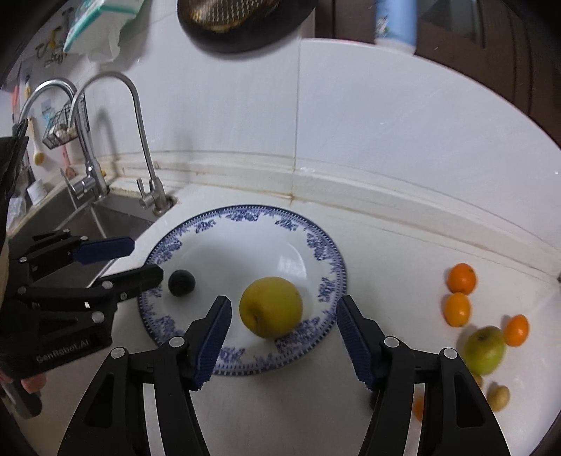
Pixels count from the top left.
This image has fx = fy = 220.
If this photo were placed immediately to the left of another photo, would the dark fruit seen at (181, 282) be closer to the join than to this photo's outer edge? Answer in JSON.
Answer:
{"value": "no"}
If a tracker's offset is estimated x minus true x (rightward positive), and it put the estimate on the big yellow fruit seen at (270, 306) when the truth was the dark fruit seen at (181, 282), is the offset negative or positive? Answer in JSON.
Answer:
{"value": "positive"}
